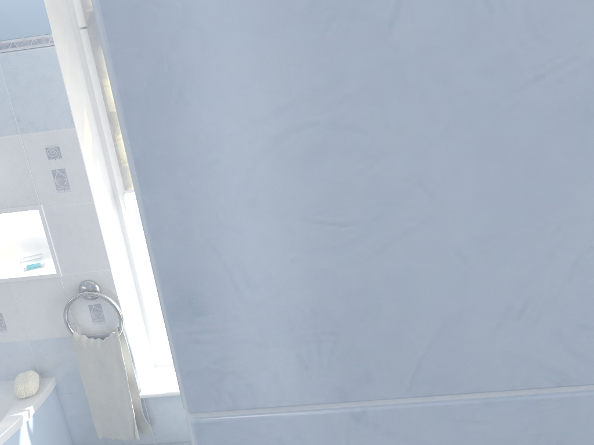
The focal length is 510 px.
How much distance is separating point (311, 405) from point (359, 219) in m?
0.10

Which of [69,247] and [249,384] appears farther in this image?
[69,247]

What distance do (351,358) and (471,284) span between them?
6 centimetres

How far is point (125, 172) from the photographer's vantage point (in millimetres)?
2442

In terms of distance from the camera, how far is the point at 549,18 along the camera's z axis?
0.19 metres

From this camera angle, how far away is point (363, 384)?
9.3 inches

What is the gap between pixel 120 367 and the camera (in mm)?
2483

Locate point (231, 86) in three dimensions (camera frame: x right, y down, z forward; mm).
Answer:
(-25, -52, 198)

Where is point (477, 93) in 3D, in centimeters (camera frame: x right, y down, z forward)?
(7, -5, 19)

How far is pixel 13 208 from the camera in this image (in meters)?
2.34

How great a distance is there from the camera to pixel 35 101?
86.2 inches

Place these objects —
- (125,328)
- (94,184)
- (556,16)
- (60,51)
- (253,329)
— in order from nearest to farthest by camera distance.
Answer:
(556,16)
(253,329)
(60,51)
(94,184)
(125,328)

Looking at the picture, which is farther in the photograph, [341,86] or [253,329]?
[253,329]

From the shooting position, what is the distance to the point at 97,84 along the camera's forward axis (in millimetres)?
2337

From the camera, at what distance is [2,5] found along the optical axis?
6.82 ft

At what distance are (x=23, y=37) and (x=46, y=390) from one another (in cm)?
164

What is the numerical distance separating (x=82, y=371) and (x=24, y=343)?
337 millimetres

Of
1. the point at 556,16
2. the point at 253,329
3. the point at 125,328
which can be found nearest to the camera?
the point at 556,16

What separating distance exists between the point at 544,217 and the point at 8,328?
284 centimetres

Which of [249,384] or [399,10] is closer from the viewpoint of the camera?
[399,10]

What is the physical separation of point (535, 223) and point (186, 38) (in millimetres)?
156

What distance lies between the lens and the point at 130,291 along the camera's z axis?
259 cm

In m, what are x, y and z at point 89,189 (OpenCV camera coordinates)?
(-0.93, -0.15, 2.30)
